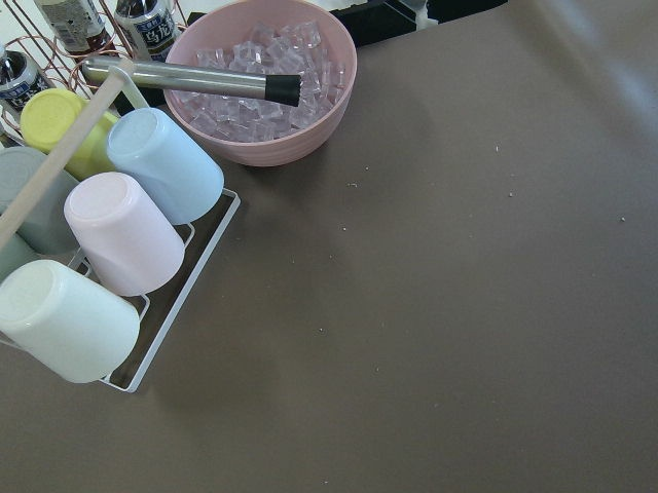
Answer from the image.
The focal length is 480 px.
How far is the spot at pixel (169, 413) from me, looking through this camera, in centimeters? 44.1
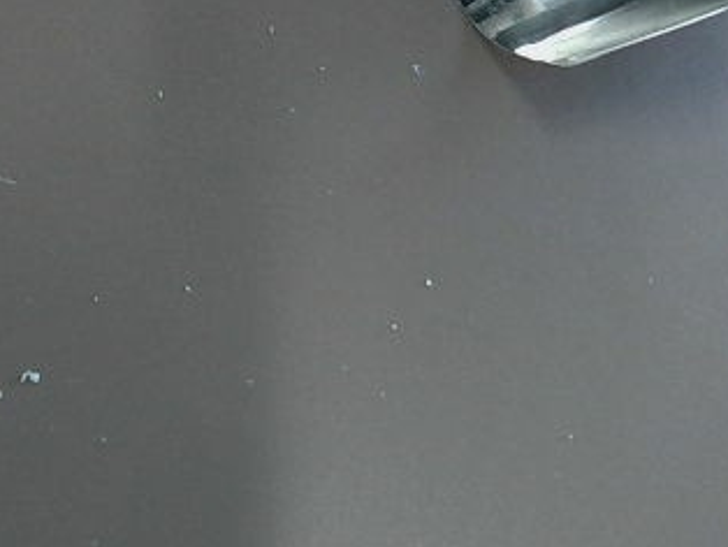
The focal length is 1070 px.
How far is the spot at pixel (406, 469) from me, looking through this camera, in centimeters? 32.1
